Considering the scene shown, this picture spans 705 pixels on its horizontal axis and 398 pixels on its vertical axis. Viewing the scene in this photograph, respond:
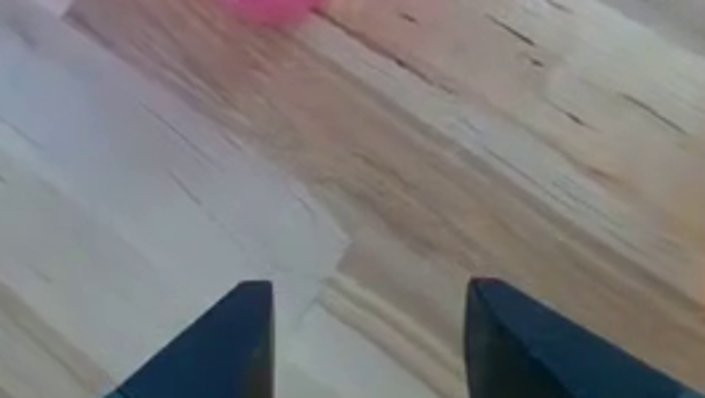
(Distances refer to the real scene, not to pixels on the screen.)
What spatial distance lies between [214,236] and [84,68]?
0.070m

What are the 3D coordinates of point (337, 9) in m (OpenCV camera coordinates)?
(-0.005, -0.058, 0.262)

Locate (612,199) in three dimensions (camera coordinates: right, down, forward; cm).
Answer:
(7.2, 0.0, 24.5)

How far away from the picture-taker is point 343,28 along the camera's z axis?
261 mm

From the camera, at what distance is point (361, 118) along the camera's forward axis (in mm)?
257

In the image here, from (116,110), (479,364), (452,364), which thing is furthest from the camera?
(116,110)

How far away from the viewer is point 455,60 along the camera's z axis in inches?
10.07

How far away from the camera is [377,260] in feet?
0.821

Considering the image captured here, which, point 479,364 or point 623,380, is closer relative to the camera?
point 623,380

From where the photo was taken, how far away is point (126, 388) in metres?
0.074

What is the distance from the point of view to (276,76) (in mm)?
262

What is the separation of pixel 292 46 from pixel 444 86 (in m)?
0.048

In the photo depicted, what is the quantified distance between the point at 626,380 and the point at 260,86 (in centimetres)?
19.6

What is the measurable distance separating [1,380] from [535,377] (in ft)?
0.708

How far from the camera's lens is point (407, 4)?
260 millimetres

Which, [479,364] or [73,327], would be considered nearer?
[479,364]

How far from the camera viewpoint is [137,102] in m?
0.266

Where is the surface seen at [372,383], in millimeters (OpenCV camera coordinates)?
(5, 51, 245)

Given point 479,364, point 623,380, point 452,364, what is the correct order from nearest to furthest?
point 623,380
point 479,364
point 452,364

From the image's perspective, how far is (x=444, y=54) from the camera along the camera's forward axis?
256 millimetres

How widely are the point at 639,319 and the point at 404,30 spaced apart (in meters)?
0.105
